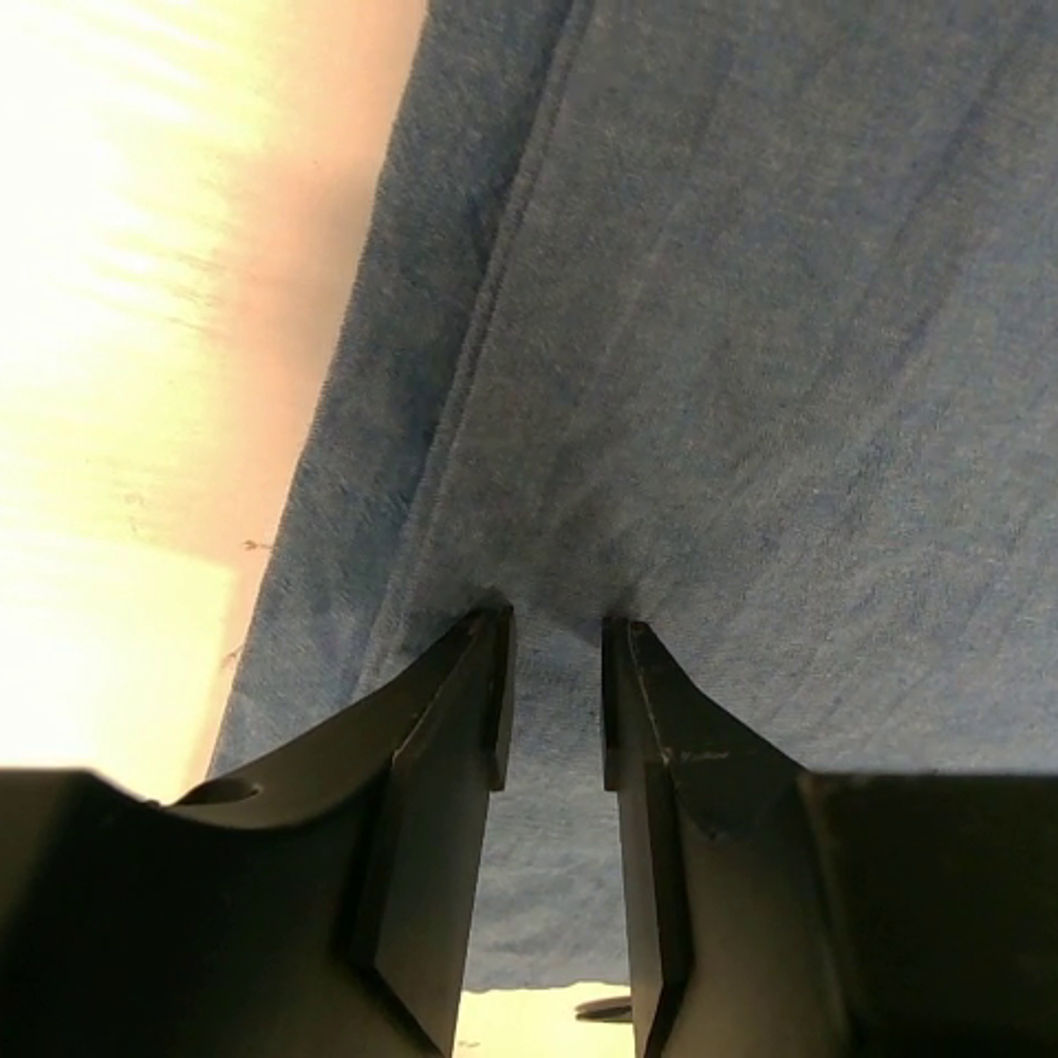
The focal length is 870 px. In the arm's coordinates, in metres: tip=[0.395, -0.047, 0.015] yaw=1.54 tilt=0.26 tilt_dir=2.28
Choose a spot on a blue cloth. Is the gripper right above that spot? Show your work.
Blue cloth: pixel (838, 340)
Where the gripper would land: (550, 630)
Gap right in the image ≈ 0.042 m
Gap up in the image ≈ 0.052 m
Image right, in the arm's axes = (cos(yaw), sin(yaw)) = (cos(1.54), sin(1.54)) = (0.031, 1.000)
Image up, in the arm's axes = (-sin(yaw), cos(yaw)) = (-1.000, 0.031)
Move = gap right * image right + gap up * image up = 0.042 * (0.031, 1.000) + 0.052 * (-1.000, 0.031) = (-0.051, 0.044) m
New position = tip + move = (0.395, -0.047) + (-0.051, 0.044) = (0.344, -0.003) m
Length of the move = sqrt((-0.051)^2 + 0.044^2) = 0.067 m
Lined up (within 0.02 m)? 0.067 >= 0.02, so no
